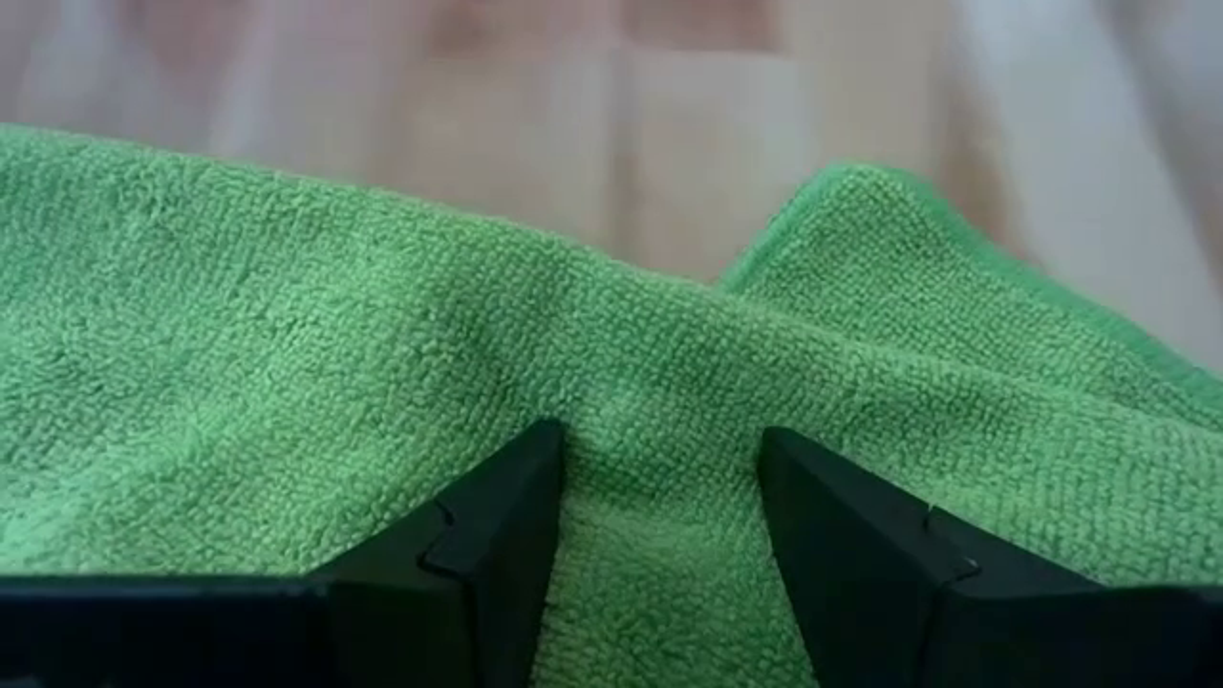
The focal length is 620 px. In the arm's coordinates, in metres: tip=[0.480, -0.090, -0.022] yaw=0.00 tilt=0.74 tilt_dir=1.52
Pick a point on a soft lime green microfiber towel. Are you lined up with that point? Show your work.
Soft lime green microfiber towel: pixel (287, 337)
Going straight down, the gripper lands at: (674, 457)
Offset right in the image: about -0.065 m
Offset up in the image: about 0.017 m
Image right, in the arm's axes = (cos(yaw), sin(yaw)) = (cos(0.00), sin(0.00)) = (1.000, 0.000)
Image up, in the arm's axes = (-sin(yaw), cos(yaw)) = (0.000, 1.000)
Move = offset right * image right + offset up * image up = -0.065 * (1.000, 0.000) + 0.017 * (0.000, 1.000) = (-0.065, 0.017) m
New position = tip + move = (0.480, -0.090) + (-0.065, 0.017) = (0.415, -0.073) m
Length of the move = sqrt((-0.065)^2 + 0.017^2) = 0.067 m
Lined up (within 0.02 m)? 0.067 >= 0.02, so no
